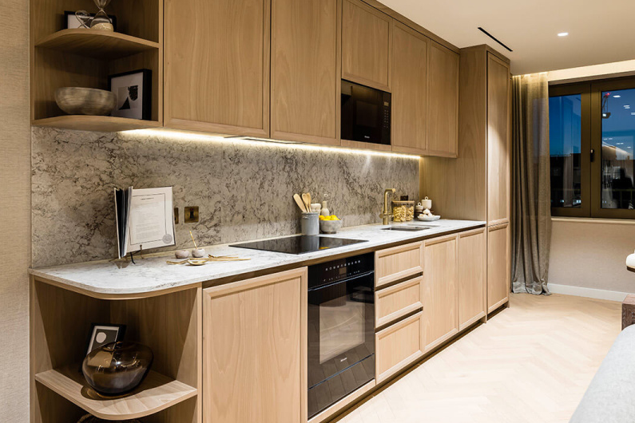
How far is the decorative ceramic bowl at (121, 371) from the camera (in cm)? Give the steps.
Edge pixels: (81, 367), (150, 367)
Actual size ≈ 24.7 cm
Size in the image = 150 - 81 = 69 px
Focal length ≈ 460 px
Distance = focal length · actual size / size in the image = 460 · 24.7 / 69 = 164.7 cm
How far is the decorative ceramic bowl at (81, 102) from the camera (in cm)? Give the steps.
Edge pixels: (55, 100), (116, 101)
Actual size ≈ 22.9 cm
Size in the image = √((116 - 55)² + (101 - 100)²) = 61 px
Distance = focal length · actual size / size in the image = 460 · 22.9 / 61 = 172.7 cm
